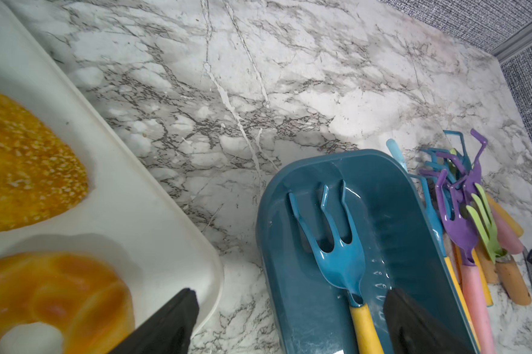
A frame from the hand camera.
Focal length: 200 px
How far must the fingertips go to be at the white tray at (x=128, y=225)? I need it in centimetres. about 13.9 centimetres
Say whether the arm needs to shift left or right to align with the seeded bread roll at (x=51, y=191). left
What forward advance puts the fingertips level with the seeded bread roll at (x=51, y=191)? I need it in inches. about 2.0 inches
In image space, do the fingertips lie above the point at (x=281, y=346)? yes
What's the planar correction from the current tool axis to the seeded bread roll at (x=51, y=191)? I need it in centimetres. left by 14.9 centimetres / up by 2.6 centimetres
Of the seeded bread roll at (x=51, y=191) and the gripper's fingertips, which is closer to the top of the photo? the seeded bread roll at (x=51, y=191)
